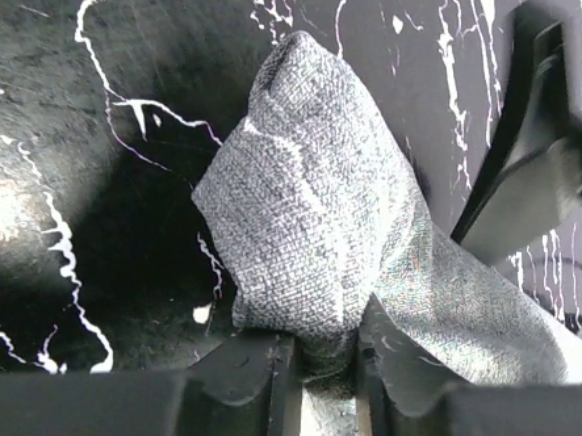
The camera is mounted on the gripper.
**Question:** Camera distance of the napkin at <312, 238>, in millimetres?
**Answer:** The depth is 115 millimeters.

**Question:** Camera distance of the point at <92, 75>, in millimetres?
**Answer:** The depth is 127 millimeters.

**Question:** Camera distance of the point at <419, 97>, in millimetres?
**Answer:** The depth is 217 millimeters.

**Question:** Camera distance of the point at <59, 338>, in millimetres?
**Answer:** The depth is 125 millimeters.

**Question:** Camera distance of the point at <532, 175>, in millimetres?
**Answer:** The depth is 191 millimeters.

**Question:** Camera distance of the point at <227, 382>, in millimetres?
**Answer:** The depth is 77 millimeters.

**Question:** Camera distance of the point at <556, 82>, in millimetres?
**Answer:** The point at <556, 82> sits about 166 millimeters away.

